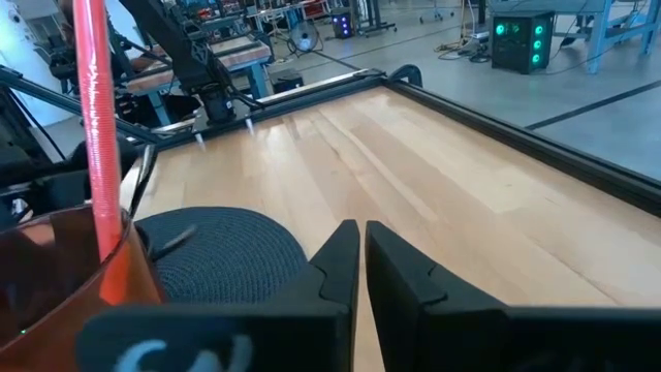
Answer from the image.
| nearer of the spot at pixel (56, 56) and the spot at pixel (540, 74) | the spot at pixel (56, 56) |
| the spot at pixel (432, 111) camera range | 1.9 feet |
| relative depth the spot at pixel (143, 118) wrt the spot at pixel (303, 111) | 4.2 feet |
